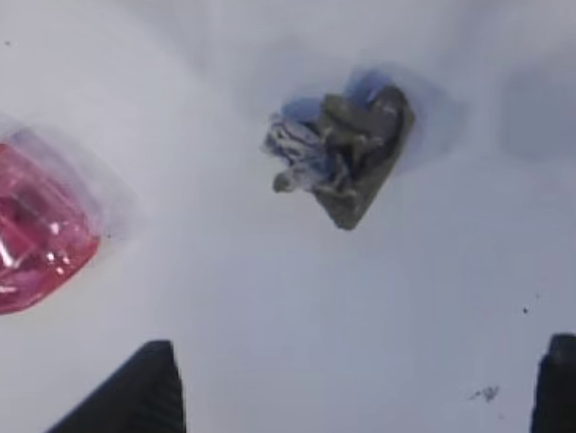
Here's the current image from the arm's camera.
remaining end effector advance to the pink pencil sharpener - 0.069 m
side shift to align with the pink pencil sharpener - left by 0.083 m
